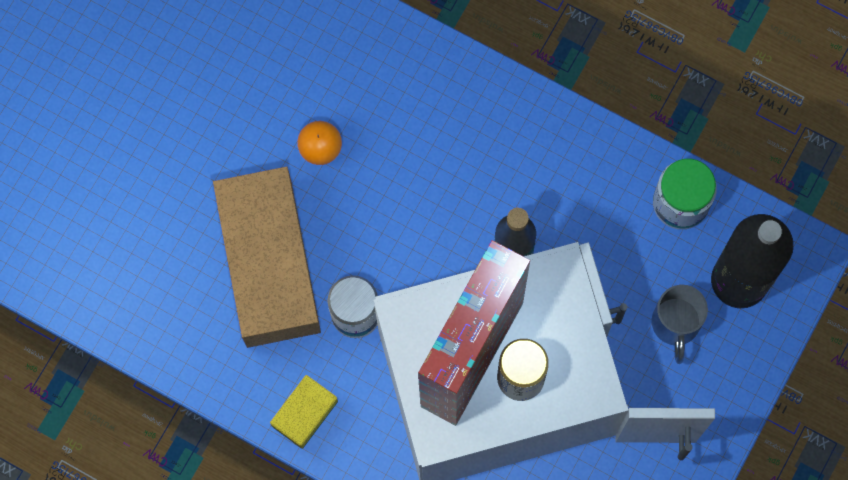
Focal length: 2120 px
1. Along the viewing direction, how far away is the bottle seen at (752, 260)?
A. 1.57m
B. 5.53m
C. 2.95m
D. 0.84m
C
2. Tell me if the box seen at (266, 257) is nearer to the camera than 2m.
A. No
B. Yes
A
3. What is the distance between the camera and the mug seen at (679, 317)?
A. 1.71m
B. 0.92m
C. 3.19m
C
4. At what distance from the camera does the surface at (382, 208) appear?
A. 3.24m
B. 5.60m
A
5. Depth estimate for the surface at (643, 168), please.
A. 0.96m
B. 3.25m
C. 2.16m
D. 1.44m
B
6. How far apart are the box seen at (266, 257) and the bottle seen at (752, 260) in real space, point to point?
A. 0.71m
B. 1.24m
A
